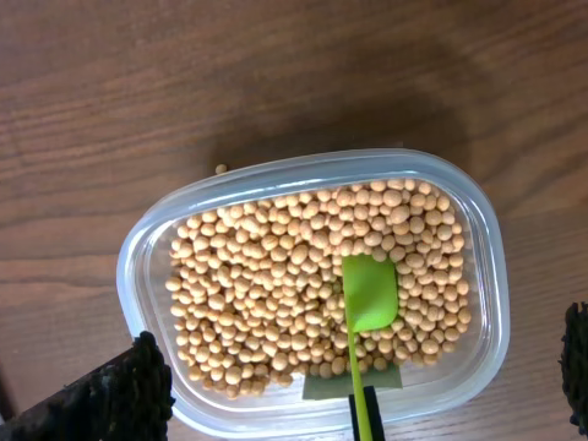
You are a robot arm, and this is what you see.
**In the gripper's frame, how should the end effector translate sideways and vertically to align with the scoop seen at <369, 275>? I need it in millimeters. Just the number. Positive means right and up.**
8, -24

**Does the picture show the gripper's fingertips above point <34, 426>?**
yes

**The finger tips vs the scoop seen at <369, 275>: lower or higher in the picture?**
lower

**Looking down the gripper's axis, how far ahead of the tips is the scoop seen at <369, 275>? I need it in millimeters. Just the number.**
78

